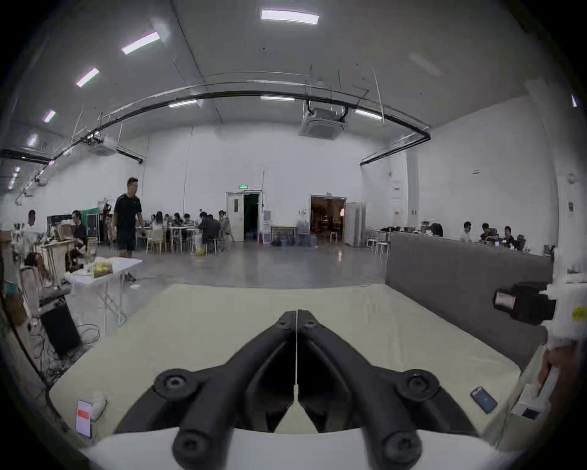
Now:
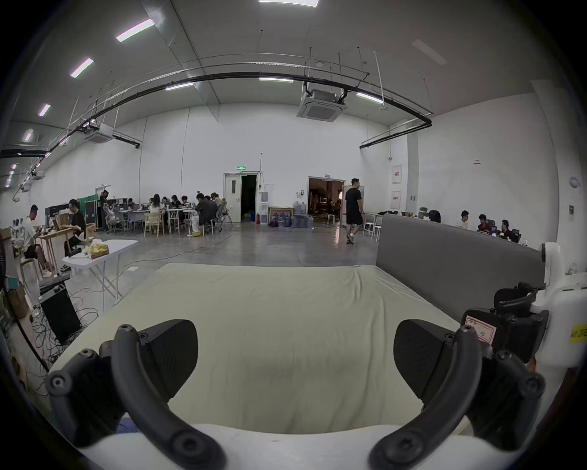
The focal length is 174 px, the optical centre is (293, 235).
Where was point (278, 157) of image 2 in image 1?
[280, 176]
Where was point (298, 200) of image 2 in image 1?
[301, 219]
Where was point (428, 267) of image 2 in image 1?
[439, 283]
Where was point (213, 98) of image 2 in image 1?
[216, 117]
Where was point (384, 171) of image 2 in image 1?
[385, 187]
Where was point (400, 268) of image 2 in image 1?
[410, 286]
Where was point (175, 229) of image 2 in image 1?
[177, 247]
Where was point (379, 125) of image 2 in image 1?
[379, 141]
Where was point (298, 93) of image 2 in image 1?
[300, 111]
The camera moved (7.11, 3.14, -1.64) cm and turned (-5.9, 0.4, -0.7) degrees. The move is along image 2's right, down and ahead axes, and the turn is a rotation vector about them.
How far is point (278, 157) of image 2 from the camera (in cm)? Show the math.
In image 1: (280, 176)
Lens distortion: small
Corrected for the turn = (280, 176) rotated by (5.9, -0.4, 0.7) degrees = (279, 155)
Shift in y = 155 - 157 = -2 px, too small to triangulate
Depth by eye ≈ 660.2 cm
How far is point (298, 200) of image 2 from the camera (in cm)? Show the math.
In image 1: (301, 219)
Lens distortion: small
Corrected for the turn = (301, 219) rotated by (5.9, -0.4, 0.7) degrees = (300, 201)
Shift in x = 300 - 298 = 2 px, too small to triangulate
Depth by eye ≈ 704.0 cm
